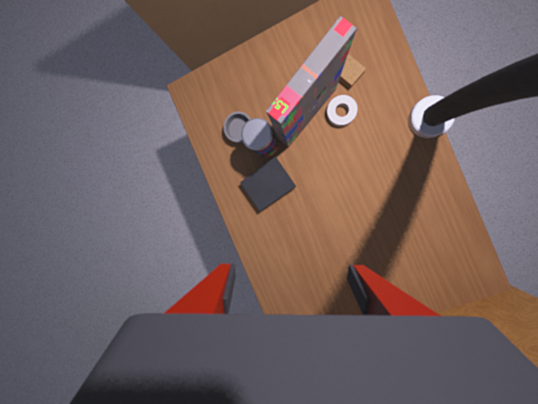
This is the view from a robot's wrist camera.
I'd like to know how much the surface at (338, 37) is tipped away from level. 0°
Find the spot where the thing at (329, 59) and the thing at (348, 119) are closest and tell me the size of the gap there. 0.4 inches
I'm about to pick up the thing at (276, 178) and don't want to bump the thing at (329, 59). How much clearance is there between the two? 1.5 inches
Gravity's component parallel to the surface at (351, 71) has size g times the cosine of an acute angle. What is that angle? 90°
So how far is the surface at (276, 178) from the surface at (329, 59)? 11.0 inches
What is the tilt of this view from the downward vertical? 9°
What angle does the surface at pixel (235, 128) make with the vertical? 90°
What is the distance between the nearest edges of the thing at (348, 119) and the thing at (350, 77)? 0.9 inches
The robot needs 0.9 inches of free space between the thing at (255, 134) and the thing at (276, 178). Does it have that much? no
